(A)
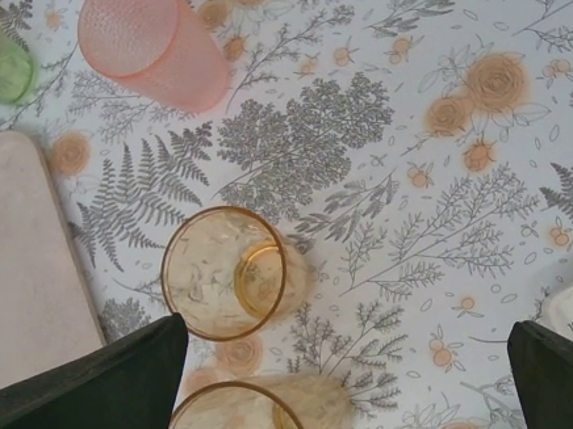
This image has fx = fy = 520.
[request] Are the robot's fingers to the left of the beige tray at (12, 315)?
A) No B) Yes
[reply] A) No
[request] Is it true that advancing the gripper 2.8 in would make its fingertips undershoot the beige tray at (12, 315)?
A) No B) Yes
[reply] B) Yes
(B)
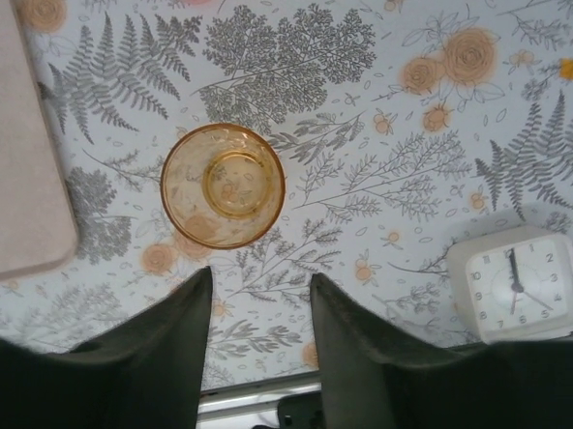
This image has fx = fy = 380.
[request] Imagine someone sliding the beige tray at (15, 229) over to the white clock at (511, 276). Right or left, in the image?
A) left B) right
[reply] B) right
